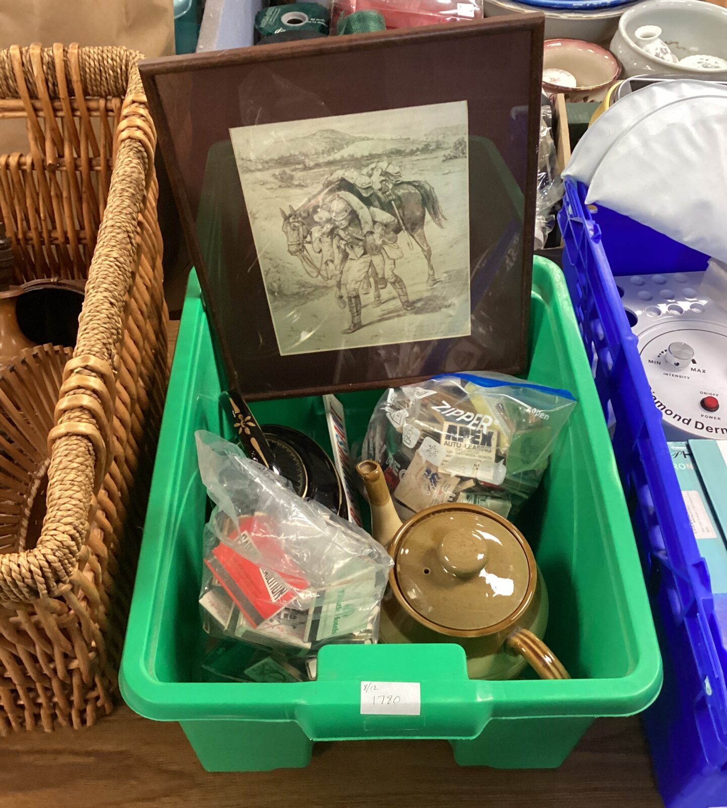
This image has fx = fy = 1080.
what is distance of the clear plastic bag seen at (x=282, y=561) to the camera 78.0 centimetres
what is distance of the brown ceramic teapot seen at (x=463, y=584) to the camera 79.4 centimetres
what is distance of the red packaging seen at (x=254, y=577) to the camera 77.3 centimetres
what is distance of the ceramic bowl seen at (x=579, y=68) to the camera 139.6 centimetres
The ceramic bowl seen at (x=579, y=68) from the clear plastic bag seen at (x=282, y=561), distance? 89.3 centimetres
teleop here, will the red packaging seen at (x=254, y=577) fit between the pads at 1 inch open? no
